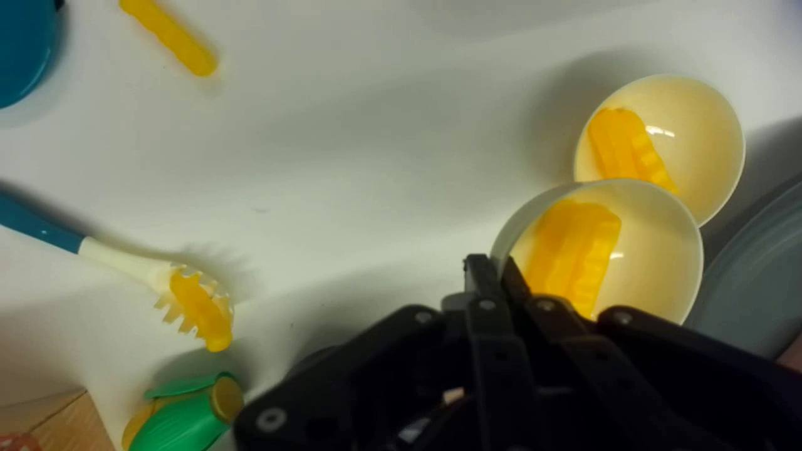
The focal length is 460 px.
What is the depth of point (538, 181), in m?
0.26
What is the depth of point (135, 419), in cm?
27.8
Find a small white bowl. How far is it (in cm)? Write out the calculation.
Position in the image: (686, 111)
Endpoints: (631, 82), (735, 185)
Size in the image = √((735 − 631)² + (185 − 82)²) = 146 px
Physical size ≈ 7.3 cm
Depth = focal length × physical size / size in the image = 460 × 7.3 / 146 = 23.0 cm
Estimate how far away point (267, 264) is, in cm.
27.6
